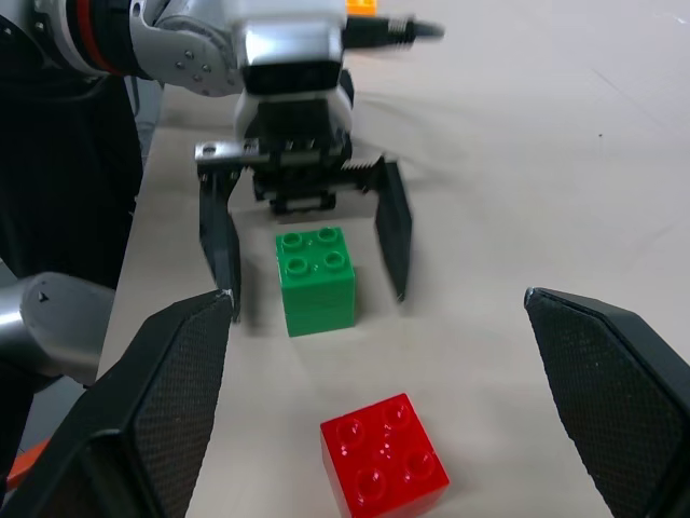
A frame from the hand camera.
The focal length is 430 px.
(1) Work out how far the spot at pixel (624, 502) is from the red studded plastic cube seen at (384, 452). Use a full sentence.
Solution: The real-world distance between the spot at pixel (624, 502) and the red studded plastic cube seen at (384, 452) is approximately 2.8 inches.
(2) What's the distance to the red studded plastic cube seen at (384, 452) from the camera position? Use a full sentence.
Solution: Relative to the camera, the red studded plastic cube seen at (384, 452) sits at a depth of 5.1 inches.
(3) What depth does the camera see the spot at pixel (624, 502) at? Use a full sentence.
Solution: The spot at pixel (624, 502) is at a depth of 2.7 inches.
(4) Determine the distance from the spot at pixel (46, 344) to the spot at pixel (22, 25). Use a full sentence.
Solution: Taking depth into account, the spot at pixel (46, 344) and the spot at pixel (22, 25) are 9.2 inches apart.
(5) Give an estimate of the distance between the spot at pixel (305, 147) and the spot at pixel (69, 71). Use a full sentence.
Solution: The 3D distance between the spot at pixel (305, 147) and the spot at pixel (69, 71) comes to 7.4 inches.
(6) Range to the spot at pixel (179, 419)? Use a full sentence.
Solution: The camera sees the spot at pixel (179, 419) at a depth of 2.7 inches.
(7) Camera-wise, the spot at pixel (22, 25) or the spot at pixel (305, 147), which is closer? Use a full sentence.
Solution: Out of the spot at pixel (22, 25) and the spot at pixel (305, 147), closest to the camera is the spot at pixel (305, 147).
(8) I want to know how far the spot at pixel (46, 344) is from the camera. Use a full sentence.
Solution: Measured from the camera, the spot at pixel (46, 344) is 13.5 inches away.
